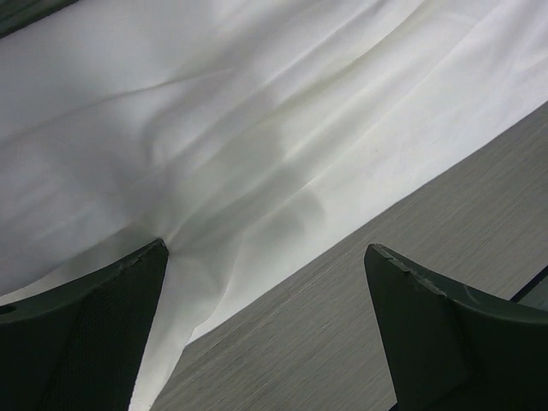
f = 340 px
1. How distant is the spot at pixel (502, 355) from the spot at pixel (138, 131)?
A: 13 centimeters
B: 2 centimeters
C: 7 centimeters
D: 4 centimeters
A
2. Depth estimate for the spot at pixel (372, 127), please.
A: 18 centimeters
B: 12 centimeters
A
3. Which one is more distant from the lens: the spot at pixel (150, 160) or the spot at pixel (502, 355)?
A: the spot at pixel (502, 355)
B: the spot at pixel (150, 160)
B
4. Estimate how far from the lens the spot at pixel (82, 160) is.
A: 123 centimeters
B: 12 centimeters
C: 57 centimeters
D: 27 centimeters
B
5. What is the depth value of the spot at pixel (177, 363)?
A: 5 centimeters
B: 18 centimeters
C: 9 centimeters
B
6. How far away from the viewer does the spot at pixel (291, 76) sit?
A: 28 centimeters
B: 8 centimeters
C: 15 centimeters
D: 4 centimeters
C
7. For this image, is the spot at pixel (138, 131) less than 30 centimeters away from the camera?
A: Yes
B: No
A
